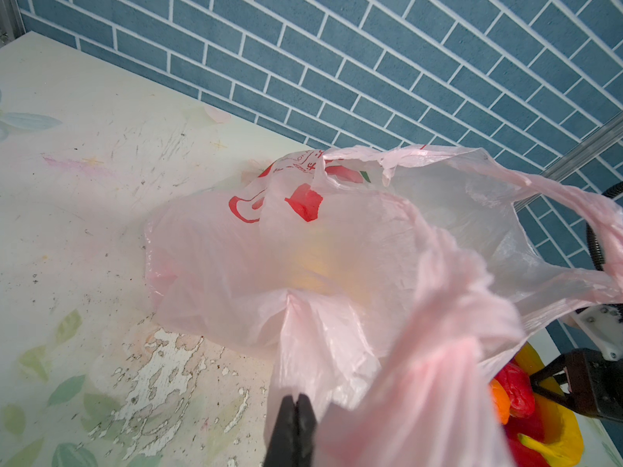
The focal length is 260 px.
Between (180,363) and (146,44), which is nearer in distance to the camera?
(180,363)

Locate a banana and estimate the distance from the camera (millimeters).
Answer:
[553,440], 344 millimeters

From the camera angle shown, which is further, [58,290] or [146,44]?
[146,44]

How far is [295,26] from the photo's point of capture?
1.675ft

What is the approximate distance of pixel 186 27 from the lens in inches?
19.38

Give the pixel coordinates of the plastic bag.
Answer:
(333, 262)

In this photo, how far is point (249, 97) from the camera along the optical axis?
0.58 m

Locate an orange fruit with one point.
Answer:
(498, 399)

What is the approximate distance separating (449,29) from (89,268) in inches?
27.42

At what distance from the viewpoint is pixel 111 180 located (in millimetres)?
341

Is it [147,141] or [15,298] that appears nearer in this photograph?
[15,298]

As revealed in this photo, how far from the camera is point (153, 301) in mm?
272

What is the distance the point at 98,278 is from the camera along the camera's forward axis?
10.37 inches

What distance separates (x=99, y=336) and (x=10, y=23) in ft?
1.84

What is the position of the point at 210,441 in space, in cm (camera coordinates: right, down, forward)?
(-9.4, 18.1, 22.6)

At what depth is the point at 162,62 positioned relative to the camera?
1.710 ft

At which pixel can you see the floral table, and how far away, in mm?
[30,243], 254 mm

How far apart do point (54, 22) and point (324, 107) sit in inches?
20.41

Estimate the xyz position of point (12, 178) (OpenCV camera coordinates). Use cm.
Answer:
(-34.6, -6.0, 28.5)

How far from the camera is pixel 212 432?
0.23m

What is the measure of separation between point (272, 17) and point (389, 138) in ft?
1.19

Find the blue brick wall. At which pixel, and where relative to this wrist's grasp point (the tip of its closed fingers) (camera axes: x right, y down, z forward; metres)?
(375, 61), offset (0.133, -0.383, 0.474)
